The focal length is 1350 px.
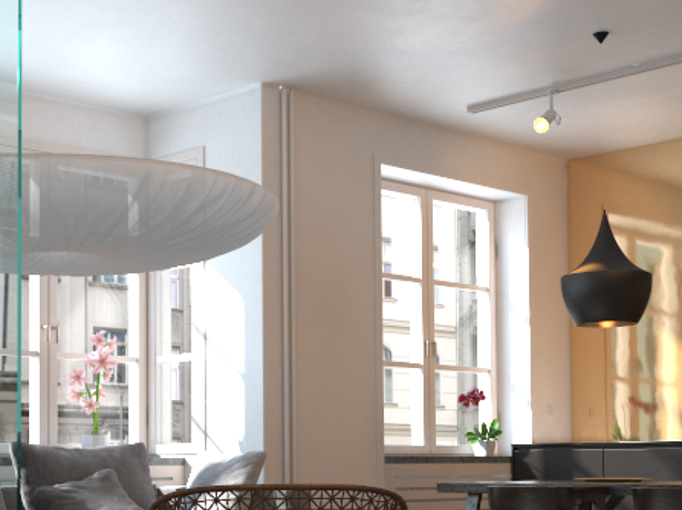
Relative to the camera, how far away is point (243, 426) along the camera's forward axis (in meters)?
7.11

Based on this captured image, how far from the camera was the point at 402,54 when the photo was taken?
22.6ft

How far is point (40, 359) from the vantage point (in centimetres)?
714

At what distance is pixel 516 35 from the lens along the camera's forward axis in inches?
263

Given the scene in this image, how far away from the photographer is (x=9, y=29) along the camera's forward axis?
2692 mm

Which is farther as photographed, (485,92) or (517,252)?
(517,252)

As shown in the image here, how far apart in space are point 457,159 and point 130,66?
7.87 feet

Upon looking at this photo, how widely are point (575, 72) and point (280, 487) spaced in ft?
15.1

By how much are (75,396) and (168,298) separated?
87.2 ft

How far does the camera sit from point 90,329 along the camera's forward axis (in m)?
55.4

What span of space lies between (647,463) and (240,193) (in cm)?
450

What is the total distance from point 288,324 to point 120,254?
2.87 metres

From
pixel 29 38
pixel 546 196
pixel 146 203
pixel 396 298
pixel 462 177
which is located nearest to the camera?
pixel 146 203

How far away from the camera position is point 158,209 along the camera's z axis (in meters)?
4.01

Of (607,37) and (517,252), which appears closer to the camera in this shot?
(607,37)

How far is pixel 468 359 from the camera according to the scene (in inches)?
2173

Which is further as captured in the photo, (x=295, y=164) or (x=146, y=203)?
(x=295, y=164)

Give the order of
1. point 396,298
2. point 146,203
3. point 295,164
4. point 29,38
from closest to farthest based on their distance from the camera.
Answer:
point 146,203
point 29,38
point 295,164
point 396,298

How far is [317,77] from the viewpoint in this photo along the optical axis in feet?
23.7

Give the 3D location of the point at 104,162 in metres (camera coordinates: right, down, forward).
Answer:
(-0.67, -0.26, 3.83)

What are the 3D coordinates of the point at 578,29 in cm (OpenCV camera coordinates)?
(109, -104, 662)

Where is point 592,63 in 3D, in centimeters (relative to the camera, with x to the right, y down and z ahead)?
(126, -96, 716)

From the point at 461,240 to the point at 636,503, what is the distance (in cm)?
5116
